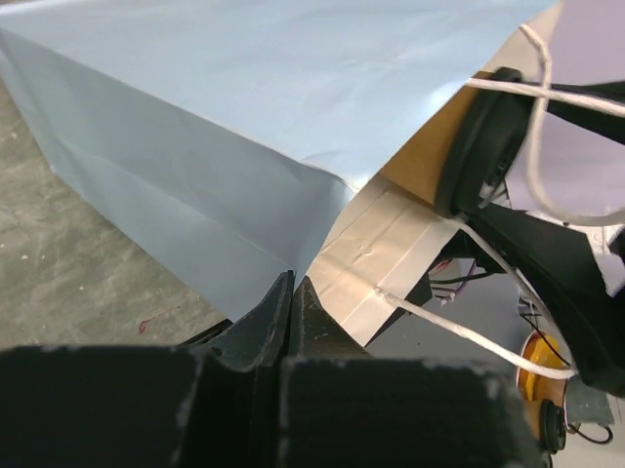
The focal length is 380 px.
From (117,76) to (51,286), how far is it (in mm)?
205

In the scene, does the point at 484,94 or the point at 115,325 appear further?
the point at 115,325

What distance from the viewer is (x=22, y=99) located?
251 mm

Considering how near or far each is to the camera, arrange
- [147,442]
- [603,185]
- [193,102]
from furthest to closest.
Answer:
1. [603,185]
2. [193,102]
3. [147,442]

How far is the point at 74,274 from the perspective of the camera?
0.298 meters

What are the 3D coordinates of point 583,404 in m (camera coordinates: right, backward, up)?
(0.519, -0.721, -0.320)

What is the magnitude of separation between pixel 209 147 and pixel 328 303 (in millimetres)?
109

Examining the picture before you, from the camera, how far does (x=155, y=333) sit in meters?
0.337

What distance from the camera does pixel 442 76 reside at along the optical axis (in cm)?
13.2

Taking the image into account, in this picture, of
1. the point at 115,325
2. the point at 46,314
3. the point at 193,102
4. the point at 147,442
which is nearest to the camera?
the point at 147,442

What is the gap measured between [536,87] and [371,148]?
0.411 feet

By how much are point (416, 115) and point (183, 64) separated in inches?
3.88

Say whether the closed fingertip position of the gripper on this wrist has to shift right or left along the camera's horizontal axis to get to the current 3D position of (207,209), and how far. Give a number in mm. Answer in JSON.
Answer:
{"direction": "left", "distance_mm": 36}

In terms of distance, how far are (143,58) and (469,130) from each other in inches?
5.96

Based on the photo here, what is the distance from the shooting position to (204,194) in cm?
15.2

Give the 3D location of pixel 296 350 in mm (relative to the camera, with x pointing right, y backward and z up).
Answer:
(-3, -77, -23)

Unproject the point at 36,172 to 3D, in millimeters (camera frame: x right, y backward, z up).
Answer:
(-206, -284, 48)

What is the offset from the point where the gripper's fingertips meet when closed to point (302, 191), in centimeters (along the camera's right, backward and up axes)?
(0.3, 3.6, 3.1)

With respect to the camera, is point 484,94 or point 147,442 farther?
point 484,94

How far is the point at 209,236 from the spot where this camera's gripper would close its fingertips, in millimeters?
46

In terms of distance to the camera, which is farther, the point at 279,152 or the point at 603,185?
the point at 603,185

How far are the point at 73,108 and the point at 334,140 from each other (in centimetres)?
16.2

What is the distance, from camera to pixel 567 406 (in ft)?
2.371

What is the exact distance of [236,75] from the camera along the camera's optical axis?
144 mm

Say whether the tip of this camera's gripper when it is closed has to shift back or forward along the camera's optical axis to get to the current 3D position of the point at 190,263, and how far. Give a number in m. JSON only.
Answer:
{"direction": "forward", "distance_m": 0.048}

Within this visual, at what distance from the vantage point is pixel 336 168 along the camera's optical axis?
10.4cm

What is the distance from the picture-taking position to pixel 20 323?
0.275 metres
